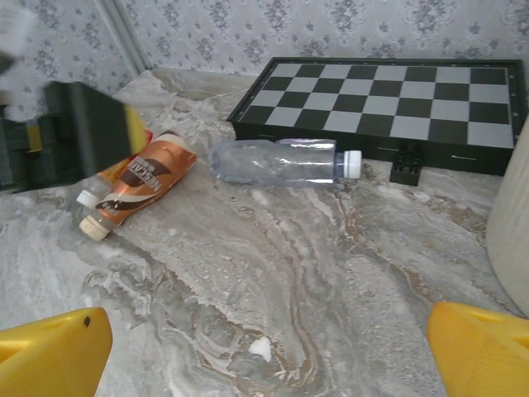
What is the depth value of the checkerboard located at (449, 103) (mm)? 389
In the robot's wrist image, does the tool tip move up or down to aim at the checkerboard located at (449, 103)? up
How far does the bottle located at (298, 163) sit from the gripper fingertips (mm)? 283
Left or right: where is the checkerboard located at (449, 103) relative to the jaws? right
